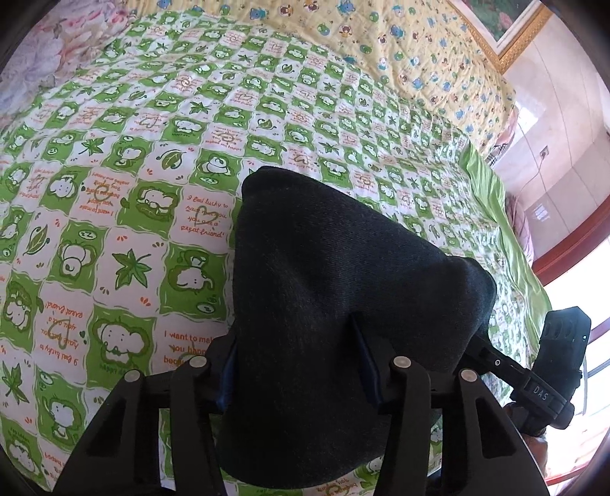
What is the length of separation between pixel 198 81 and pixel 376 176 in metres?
0.269

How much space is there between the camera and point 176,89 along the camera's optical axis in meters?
0.196

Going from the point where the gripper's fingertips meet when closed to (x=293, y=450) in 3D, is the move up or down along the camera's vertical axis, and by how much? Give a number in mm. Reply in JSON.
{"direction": "down", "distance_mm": 41}

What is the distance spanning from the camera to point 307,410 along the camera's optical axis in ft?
0.255

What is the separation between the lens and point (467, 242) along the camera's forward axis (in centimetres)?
31.9

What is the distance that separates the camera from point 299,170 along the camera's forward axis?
0.217 metres

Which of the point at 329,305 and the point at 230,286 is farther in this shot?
the point at 230,286

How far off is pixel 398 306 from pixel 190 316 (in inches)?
4.37

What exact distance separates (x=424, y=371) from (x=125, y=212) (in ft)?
0.599

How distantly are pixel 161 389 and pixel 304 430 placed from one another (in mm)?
56

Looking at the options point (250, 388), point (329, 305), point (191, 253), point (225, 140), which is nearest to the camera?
point (250, 388)

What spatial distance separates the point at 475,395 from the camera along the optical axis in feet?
0.164

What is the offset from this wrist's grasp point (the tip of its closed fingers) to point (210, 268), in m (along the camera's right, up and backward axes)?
(-0.054, 0.027, -0.006)

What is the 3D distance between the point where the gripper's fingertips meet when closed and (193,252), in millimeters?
75

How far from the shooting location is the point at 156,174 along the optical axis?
147mm

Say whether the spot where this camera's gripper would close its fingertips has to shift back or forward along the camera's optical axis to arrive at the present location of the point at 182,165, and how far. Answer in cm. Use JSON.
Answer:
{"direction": "forward", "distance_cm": 3.1}

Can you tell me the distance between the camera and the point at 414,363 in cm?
7.1

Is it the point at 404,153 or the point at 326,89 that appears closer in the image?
the point at 326,89

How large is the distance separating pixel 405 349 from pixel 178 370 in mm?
102

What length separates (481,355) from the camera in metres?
0.142

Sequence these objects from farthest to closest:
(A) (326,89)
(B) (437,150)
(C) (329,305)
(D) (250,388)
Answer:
(B) (437,150), (A) (326,89), (C) (329,305), (D) (250,388)

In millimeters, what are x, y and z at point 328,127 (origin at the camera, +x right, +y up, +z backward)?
(42, 183, -298)

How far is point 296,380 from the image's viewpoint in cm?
8.2

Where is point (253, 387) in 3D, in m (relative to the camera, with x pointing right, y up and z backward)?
(-0.018, -0.051, -0.080)

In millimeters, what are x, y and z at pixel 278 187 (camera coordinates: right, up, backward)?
(-10, 34, -114)

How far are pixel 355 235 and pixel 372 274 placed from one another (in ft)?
0.068

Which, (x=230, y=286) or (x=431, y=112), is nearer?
(x=230, y=286)
